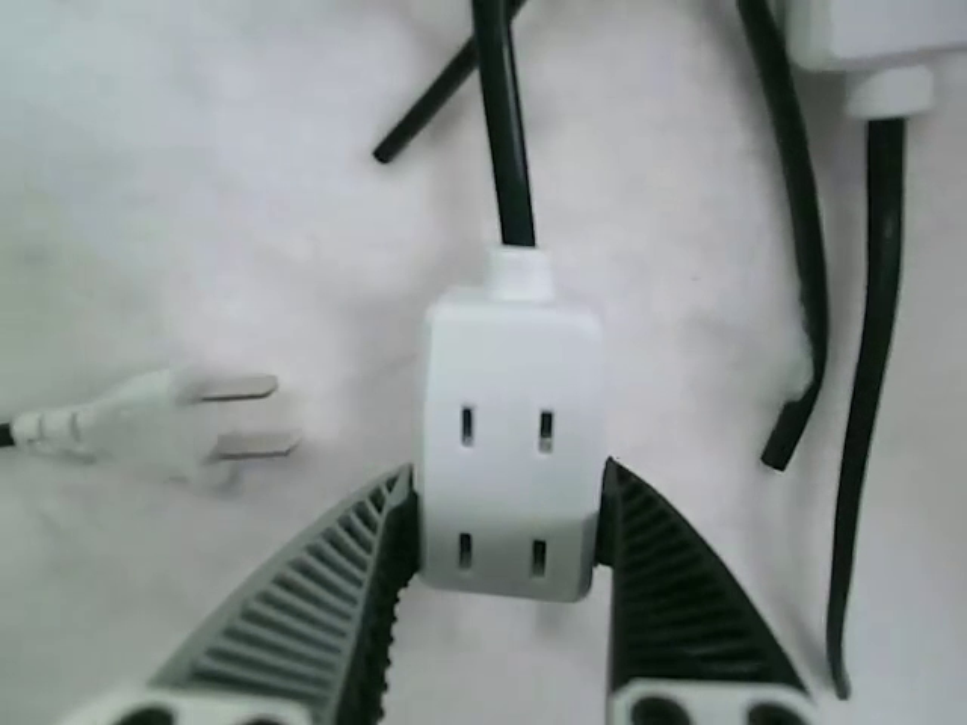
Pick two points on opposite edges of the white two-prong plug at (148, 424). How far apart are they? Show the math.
Actual size ≈ 5.3 cm
Opposite edges: (17, 417), (296, 434)
Size in the image = √((296 - 17)² + (434 - 417)²) = 280 px
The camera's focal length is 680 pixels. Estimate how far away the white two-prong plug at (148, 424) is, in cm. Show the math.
Distance from the camera = focal length · actual size / size in the image = 680 · 5.3 / 280 = 12.9 cm
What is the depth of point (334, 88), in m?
0.112
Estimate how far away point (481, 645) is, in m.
0.157
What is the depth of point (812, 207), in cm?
11.2
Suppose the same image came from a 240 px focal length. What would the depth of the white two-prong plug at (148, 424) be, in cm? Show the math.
Distance from the camera = focal length · actual size / size in the image = 240 · 5.3 / 280 = 4.5 cm
